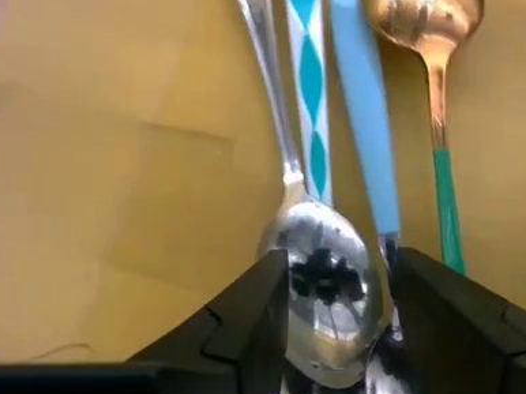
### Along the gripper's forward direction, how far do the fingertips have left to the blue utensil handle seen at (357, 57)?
About 6.7 centimeters

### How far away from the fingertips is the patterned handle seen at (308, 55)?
About 8.4 centimeters

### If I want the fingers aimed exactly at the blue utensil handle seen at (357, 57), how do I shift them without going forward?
Right by 0.6 centimeters; up by 4.7 centimeters

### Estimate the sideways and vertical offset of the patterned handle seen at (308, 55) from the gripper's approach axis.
Left by 1.1 centimeters; up by 4.8 centimeters

